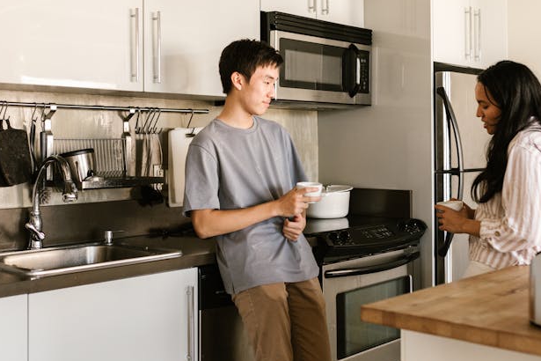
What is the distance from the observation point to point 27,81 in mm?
2225

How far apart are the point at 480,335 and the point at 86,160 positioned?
5.74 feet

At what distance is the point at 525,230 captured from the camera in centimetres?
183

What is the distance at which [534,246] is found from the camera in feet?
6.07

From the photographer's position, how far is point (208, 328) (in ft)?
7.73

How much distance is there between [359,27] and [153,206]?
4.54 ft

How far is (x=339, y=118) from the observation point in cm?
360

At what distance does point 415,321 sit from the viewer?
4.29 ft

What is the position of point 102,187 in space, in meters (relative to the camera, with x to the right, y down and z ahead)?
(-0.61, 0.03, 2.47)

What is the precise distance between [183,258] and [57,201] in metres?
0.65

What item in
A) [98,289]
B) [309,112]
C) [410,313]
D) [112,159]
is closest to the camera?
[410,313]

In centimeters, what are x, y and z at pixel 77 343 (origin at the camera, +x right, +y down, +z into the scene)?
(-57, 48, 202)

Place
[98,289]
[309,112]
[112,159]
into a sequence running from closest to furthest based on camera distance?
[98,289] < [112,159] < [309,112]

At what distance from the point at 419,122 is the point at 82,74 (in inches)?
64.2

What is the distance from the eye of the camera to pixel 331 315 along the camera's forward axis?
276cm

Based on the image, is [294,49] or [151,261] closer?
[151,261]

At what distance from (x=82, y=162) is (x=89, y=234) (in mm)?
306

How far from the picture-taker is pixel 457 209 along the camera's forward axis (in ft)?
6.89

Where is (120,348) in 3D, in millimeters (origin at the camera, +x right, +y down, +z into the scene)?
(-468, 522, 2119)

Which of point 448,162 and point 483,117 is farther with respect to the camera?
point 448,162

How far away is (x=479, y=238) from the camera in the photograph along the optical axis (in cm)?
207

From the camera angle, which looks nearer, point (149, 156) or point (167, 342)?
point (167, 342)

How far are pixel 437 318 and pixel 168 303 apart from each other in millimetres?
1167
